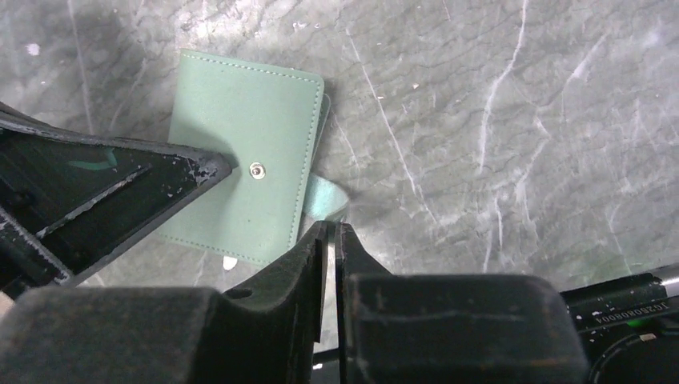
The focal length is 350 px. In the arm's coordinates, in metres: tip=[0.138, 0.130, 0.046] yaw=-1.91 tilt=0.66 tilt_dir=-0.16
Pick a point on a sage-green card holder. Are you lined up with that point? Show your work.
Sage-green card holder: pixel (246, 112)
Spot straight below the gripper: (346, 207)
Offset right in the image ≈ -0.052 m
Offset up in the image ≈ 0.051 m
Image right, in the arm's axes = (cos(yaw), sin(yaw)) = (cos(-1.91), sin(-1.91)) = (-0.333, -0.943)
Image up, in the arm's axes = (-sin(yaw), cos(yaw)) = (0.943, -0.333)
Move = offset right × image right + offset up × image up = -0.052 × (-0.333, -0.943) + 0.051 × (0.943, -0.333) = (0.065, 0.032) m
New position = tip + move = (0.138, 0.130) + (0.065, 0.032) = (0.203, 0.162) m
Distance to move = √(0.065² + 0.032²) = 0.072 m
Lined up (within 0.02 m)? 0.072 ≥ 0.02, so no
